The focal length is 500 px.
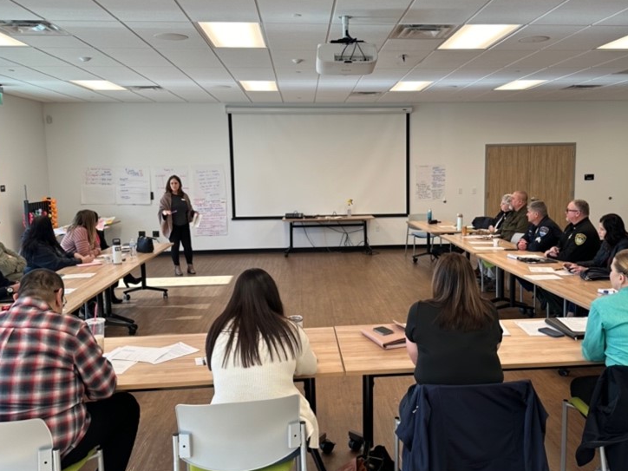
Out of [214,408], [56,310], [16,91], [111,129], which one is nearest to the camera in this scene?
[214,408]

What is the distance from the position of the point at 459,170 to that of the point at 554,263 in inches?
215

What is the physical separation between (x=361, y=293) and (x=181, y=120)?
5.18 meters

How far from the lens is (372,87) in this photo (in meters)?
7.76

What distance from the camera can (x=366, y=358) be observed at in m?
2.44

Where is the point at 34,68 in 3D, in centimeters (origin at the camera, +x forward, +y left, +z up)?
(602, 335, 200)

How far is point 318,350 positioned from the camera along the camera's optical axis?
2.56 meters

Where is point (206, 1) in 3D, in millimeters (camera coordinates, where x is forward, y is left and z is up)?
(3727, 799, 1733)

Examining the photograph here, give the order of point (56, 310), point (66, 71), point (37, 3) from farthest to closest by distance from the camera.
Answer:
point (66, 71) → point (37, 3) → point (56, 310)

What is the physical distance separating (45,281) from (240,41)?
3.56m

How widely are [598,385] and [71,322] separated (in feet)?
7.21

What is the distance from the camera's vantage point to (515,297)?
244 inches

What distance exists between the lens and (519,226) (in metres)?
6.38

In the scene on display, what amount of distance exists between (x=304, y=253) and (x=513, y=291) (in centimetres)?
492

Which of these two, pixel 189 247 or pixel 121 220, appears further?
pixel 121 220

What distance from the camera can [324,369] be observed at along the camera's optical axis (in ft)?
7.64

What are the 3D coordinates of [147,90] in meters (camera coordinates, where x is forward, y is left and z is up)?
(7.83, 2.60, 2.25)

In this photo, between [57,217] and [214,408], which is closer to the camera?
[214,408]

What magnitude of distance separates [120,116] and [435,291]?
8679 mm

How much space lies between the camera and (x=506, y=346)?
2575 millimetres

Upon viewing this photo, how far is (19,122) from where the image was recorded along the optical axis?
8.33 metres

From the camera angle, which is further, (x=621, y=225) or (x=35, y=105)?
(x=35, y=105)

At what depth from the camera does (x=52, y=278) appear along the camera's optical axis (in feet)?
6.88
